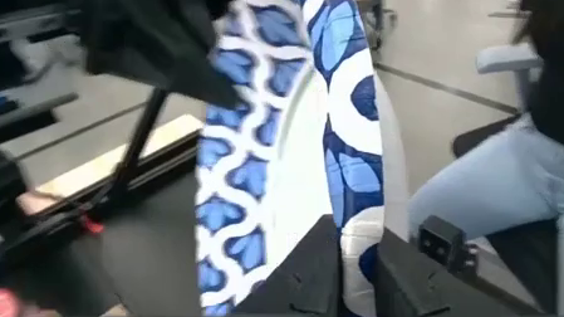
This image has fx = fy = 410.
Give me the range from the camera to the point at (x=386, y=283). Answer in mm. Looks like 71mm.
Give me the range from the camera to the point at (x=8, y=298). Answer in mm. Looks like 309mm.
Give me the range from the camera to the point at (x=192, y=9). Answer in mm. Looks like 221mm.
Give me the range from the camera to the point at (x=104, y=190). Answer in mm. Looks like 656mm.
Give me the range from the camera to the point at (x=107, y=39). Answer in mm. Looks like 205mm.
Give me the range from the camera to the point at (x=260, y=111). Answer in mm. Looks like 198mm.
